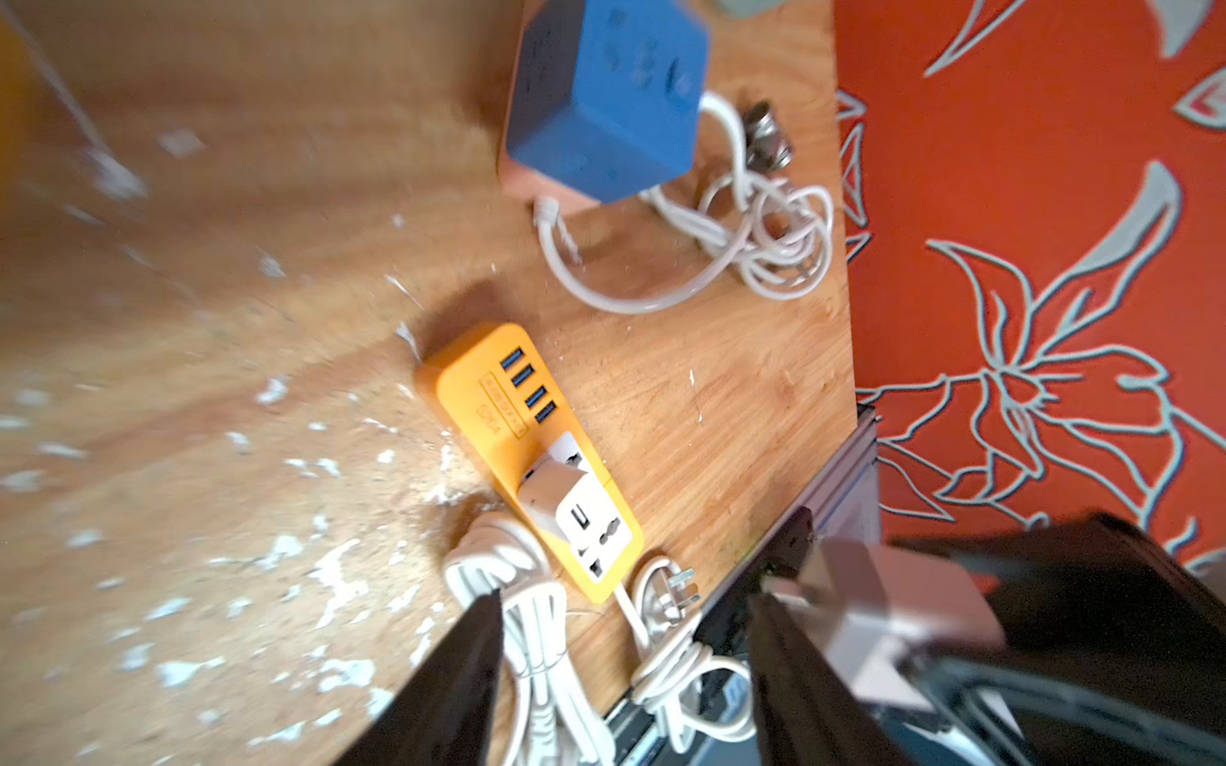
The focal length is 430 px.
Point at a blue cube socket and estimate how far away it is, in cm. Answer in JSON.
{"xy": [602, 126], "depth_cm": 15.5}
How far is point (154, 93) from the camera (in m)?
0.14
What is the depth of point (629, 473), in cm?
29.9
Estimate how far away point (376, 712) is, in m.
0.20
